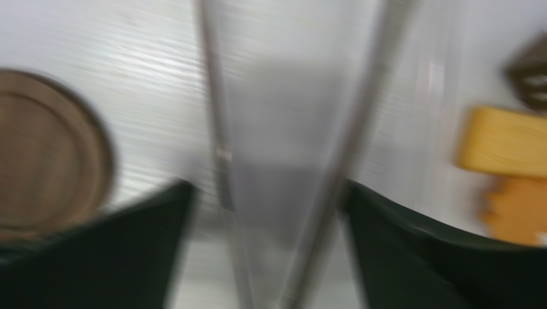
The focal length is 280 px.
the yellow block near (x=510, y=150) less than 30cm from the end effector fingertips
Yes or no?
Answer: yes
